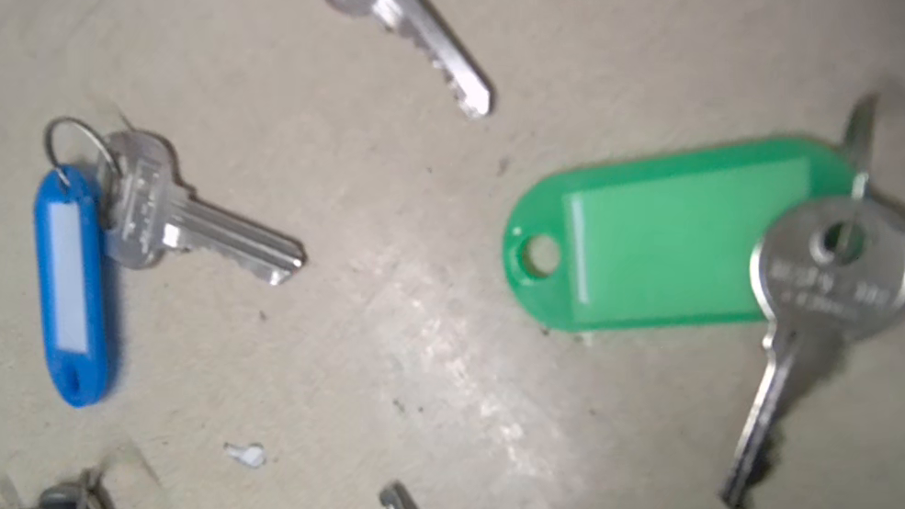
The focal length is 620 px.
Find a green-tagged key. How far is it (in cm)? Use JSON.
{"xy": [627, 241], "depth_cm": 8.8}
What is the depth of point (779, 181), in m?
0.081
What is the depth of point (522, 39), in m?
0.094
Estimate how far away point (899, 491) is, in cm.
8.1
